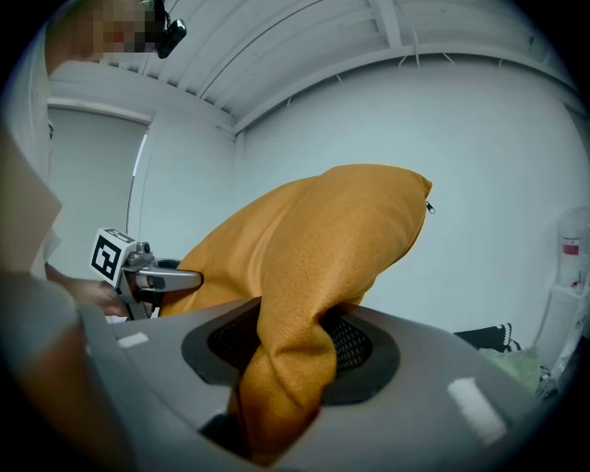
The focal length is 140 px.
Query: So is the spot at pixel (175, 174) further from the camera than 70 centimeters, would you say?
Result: yep
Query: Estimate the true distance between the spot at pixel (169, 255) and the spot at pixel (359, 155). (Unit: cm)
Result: approximately 170.3 centimeters
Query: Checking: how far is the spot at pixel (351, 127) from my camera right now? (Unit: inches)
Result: approximately 34.4 inches
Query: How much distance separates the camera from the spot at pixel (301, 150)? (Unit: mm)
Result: approximately 1133 millimeters
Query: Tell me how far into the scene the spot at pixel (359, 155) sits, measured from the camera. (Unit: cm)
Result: approximately 85.9 centimeters
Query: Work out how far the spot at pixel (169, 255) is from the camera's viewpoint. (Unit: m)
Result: approximately 0.949 meters
